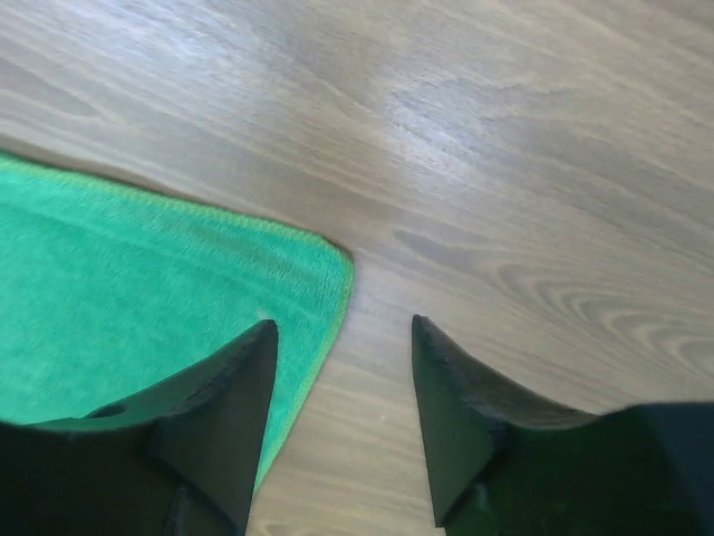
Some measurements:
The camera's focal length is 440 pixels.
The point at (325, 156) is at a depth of 21.0 centimetres.
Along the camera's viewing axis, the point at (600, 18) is 19.4 centimetres out.
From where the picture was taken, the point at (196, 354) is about 24.2 centimetres away.
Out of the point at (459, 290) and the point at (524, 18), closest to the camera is the point at (524, 18).
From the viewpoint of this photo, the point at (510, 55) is 19.8 centimetres away.
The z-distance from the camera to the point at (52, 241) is 22.0 centimetres.
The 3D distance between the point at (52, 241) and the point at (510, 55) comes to 23.9 centimetres.
